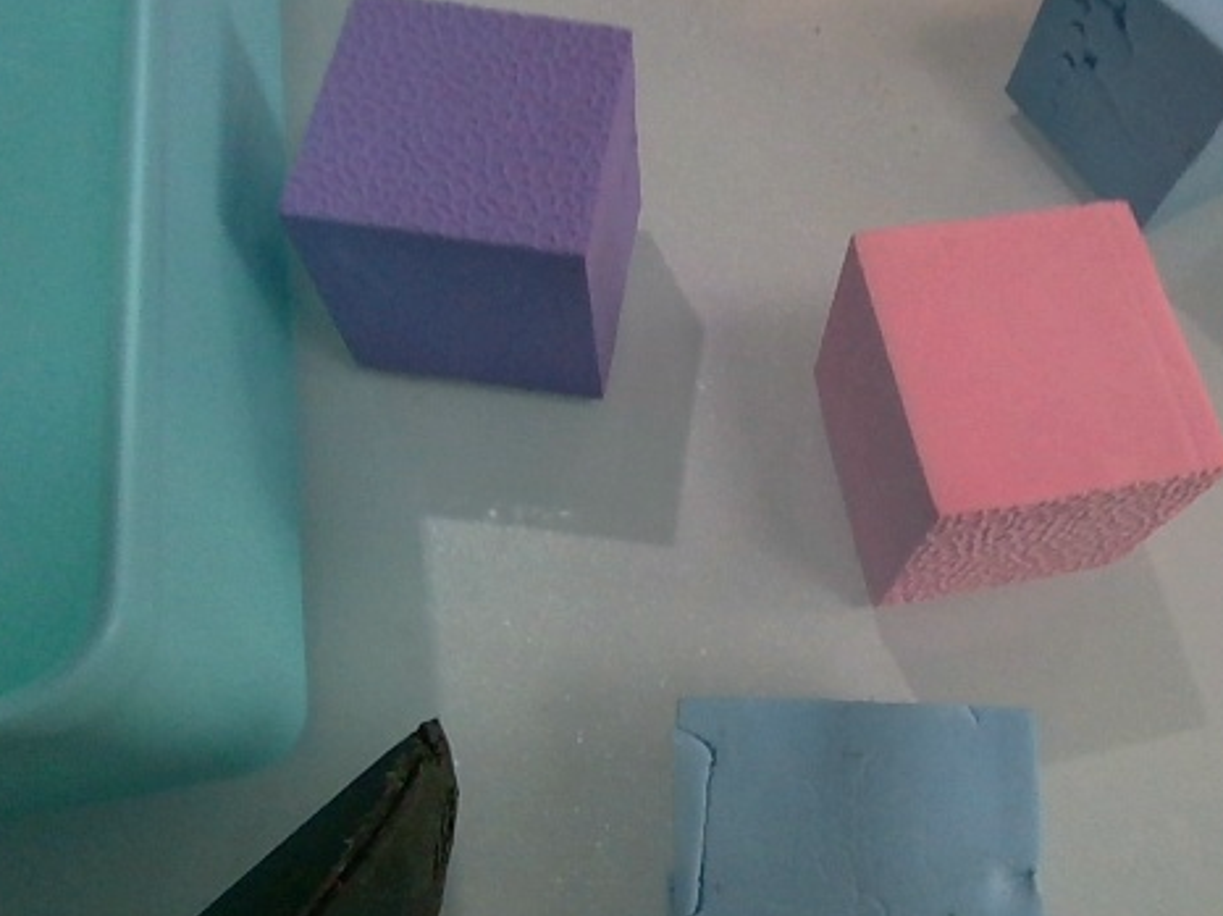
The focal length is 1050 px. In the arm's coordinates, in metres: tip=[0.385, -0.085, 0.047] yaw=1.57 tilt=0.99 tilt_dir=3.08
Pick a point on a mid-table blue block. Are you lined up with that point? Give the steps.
Mid-table blue block: at (854, 877)
Going straight down, the gripper lands at: (767, 825)
Offset right in the image ≈ 0.013 m
Offset up in the image ≈ -0.008 m
Image right, in the arm's axes = (cos(yaw), sin(yaw)) = (cos(1.57), sin(1.57)) = (0.001, 1.000)
Image up, in the arm's axes = (-sin(yaw), cos(yaw)) = (-1.000, 0.001)
Move = offset right × image right + offset up × image up = 0.013 × (0.001, 1.000) + (-0.008) × (-1.000, 0.001) = (0.008, 0.013) m
Goal = tip + move = (0.385, -0.085) + (0.008, 0.013) = (0.393, -0.072) m
Length of the move = √(0.008² + 0.013²) = 0.015 m
Lined up (within 0.02 m)? 0.015 < 0.02, so yes
